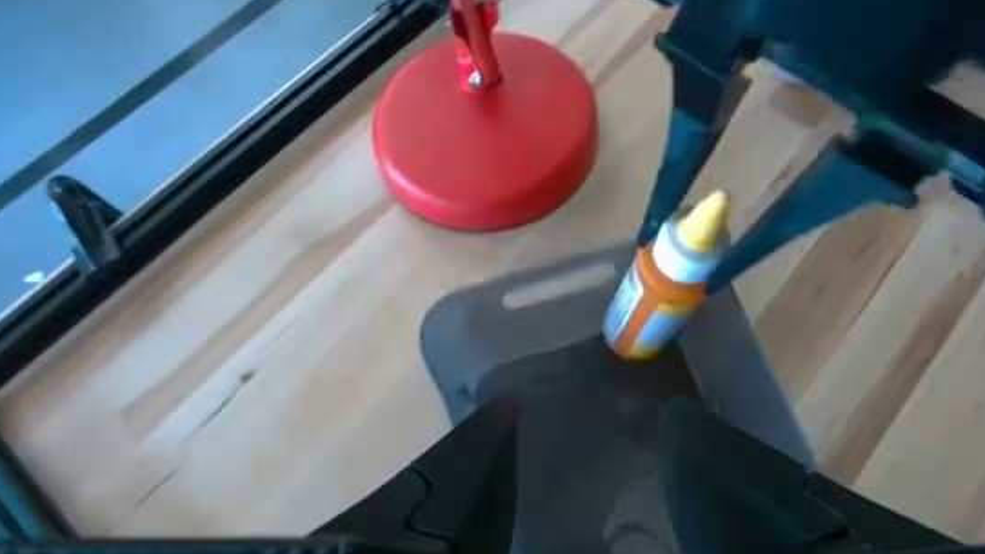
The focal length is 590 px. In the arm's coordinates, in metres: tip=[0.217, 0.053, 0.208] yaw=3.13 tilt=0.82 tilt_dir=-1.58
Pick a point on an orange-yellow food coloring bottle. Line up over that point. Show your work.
Orange-yellow food coloring bottle: at (666, 280)
Where the gripper would land: (570, 550)
Error right in the image ≈ 0.036 m
Error up in the image ≈ 0.086 m
Image right, in the arm's axes = (cos(yaw), sin(yaw)) = (cos(3.13), sin(3.13)) = (-1.000, 0.012)
Image up, in the arm's axes = (-sin(yaw), cos(yaw)) = (-0.012, -1.000)
Move = error right · image right + error up · image up = 0.036 · (-1.000, 0.012) + 0.086 · (-0.012, -1.000) = (-0.037, -0.086) m
New position = tip + move = (0.217, 0.053) + (-0.037, -0.086) = (0.180, -0.033) m
Length of the move = √((-0.037)² + (-0.086)²) = 0.094 m
Lined up to begin with (within 0.02 m)? 0.094 ≥ 0.02, so no
